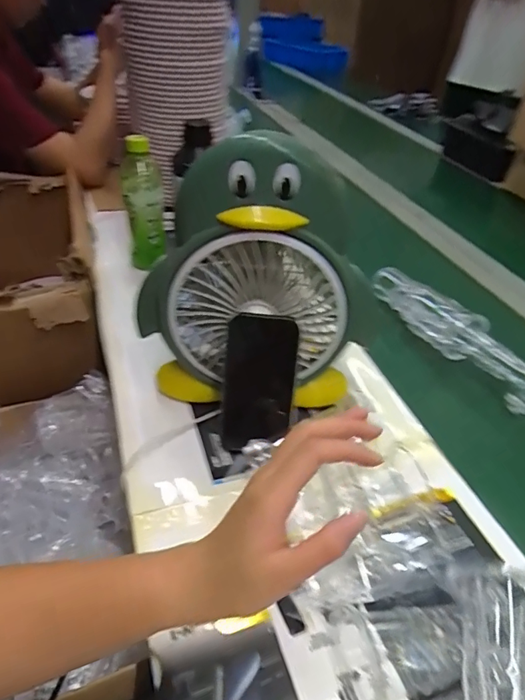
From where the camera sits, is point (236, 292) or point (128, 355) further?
point (128, 355)

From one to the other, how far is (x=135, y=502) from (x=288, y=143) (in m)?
0.362

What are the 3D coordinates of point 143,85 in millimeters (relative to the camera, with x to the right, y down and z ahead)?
(-241, -536, 972)

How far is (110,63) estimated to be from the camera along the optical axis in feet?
3.480

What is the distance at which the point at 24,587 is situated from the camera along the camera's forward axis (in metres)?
0.325

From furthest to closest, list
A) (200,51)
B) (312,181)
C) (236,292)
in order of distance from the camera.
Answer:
(200,51), (236,292), (312,181)

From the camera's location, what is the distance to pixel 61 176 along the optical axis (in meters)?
1.003

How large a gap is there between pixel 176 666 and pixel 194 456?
7.59 inches

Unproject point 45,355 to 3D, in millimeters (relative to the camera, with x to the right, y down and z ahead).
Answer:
(-339, 9, 749)

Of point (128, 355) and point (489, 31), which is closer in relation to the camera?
point (128, 355)

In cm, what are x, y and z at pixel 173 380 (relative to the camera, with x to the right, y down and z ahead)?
(-10.7, 3.6, 57.2)

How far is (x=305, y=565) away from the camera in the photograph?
267 millimetres

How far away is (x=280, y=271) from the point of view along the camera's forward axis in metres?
0.478

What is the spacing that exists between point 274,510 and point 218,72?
98.5 centimetres

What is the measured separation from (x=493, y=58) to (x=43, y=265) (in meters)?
1.522

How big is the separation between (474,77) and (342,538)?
5.910 feet

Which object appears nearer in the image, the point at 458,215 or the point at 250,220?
the point at 250,220

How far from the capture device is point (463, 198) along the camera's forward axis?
4.427 ft

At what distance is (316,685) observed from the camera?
0.354 metres

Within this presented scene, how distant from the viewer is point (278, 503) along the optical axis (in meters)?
0.275

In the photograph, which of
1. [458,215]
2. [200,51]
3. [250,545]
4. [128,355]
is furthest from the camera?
[458,215]

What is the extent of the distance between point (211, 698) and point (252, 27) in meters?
1.805

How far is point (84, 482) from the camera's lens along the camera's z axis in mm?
642
